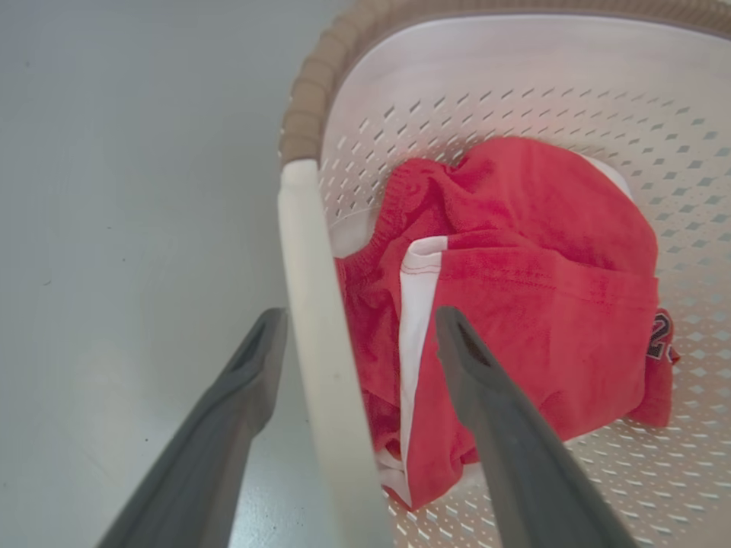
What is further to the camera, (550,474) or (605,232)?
(605,232)

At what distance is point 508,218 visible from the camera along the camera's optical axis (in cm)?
18.3

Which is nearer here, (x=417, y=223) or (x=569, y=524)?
(x=569, y=524)

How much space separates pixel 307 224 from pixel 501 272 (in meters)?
0.118

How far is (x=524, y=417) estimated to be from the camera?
6.7cm

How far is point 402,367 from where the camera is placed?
18.0cm

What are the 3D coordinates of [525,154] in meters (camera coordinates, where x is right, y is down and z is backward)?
(0.086, -0.064, -0.195)

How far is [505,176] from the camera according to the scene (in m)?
0.186

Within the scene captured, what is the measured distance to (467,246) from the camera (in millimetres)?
175

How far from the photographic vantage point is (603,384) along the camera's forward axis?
18.8 cm

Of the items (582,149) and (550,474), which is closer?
(550,474)

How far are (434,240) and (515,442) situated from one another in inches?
4.80

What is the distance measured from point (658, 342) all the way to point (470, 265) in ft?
0.493

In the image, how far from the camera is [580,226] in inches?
7.69

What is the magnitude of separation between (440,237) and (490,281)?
1.24 inches

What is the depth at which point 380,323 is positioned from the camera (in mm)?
196

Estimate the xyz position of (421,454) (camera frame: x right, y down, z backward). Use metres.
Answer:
(0.026, 0.084, -0.175)

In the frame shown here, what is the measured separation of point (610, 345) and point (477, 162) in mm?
115

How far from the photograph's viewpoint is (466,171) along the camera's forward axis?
18.9 centimetres

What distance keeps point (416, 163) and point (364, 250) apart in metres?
0.054

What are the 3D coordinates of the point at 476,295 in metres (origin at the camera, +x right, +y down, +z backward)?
(0.051, 0.010, -0.172)
